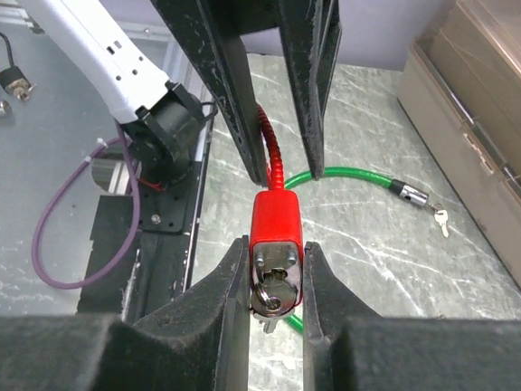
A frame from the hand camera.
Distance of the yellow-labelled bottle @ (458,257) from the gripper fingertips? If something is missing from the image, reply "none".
none
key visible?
yes
